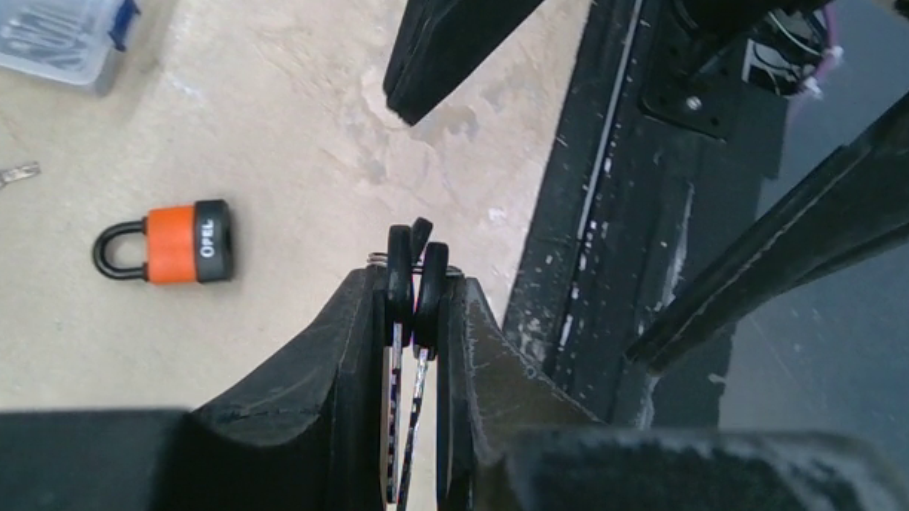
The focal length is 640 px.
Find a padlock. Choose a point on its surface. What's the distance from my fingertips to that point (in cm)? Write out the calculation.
Where the fingertips would meet: pixel (419, 285), depth: about 14.8 cm
Padlock: pixel (187, 235), depth: about 34.7 cm
Ahead = object depth - fingertip depth = 34.7 - 14.8 = 19.9 cm
Right of the fingertips: about -13.7 cm
Down from the fingertips: about 0.5 cm
Straight-line distance = sqrt(ahead^2 + right^2 + down^2) = sqrt(19.9^2 + (-13.7)^2 + 0.5^2) = 24.2 cm
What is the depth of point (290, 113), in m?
0.399
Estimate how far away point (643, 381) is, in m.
0.397
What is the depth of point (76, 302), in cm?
34.8
